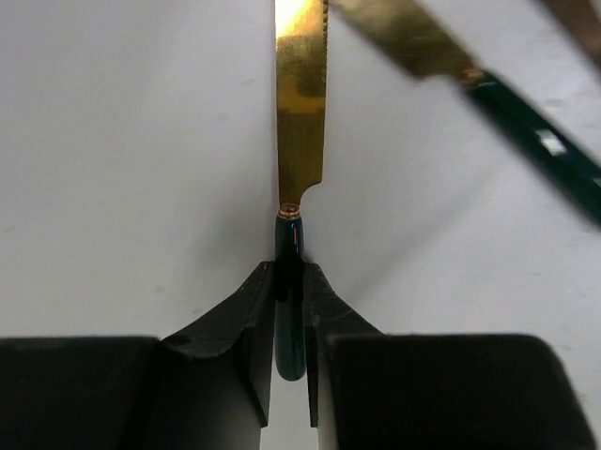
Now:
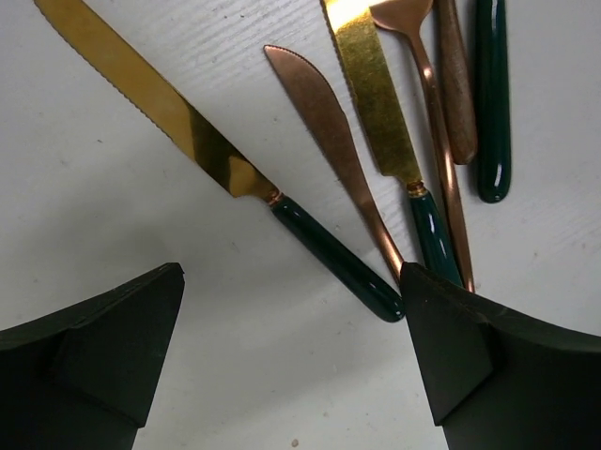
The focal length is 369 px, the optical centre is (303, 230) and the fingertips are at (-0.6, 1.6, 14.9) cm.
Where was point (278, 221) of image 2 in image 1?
[475, 108]
